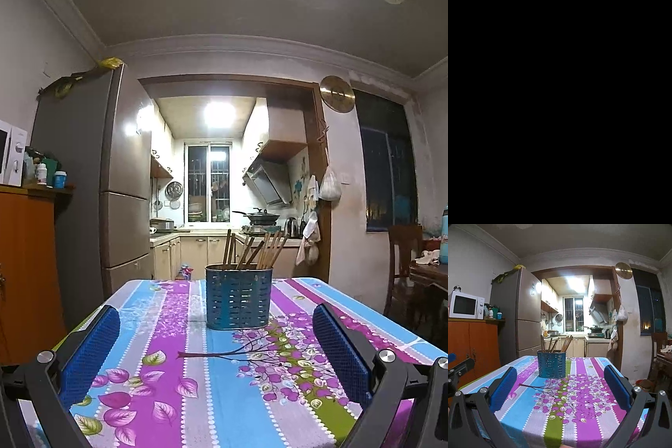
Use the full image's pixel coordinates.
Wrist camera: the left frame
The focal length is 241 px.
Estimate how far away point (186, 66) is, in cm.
160.0
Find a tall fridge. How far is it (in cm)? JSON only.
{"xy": [99, 188], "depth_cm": 99.8}
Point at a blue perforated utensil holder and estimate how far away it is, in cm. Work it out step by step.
Location: (239, 299)
Opposite edges: (206, 297), (270, 297)
Apparent span = 270 - 206 = 64 px
Actual span ≈ 14.4 cm
Distance from the camera = focal length × actual span / apparent span = 241 × 14.4 / 64 = 54.2 cm
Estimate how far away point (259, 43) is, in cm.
154.4
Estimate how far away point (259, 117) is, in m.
2.247
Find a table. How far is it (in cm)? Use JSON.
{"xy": [154, 379], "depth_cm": 32.6}
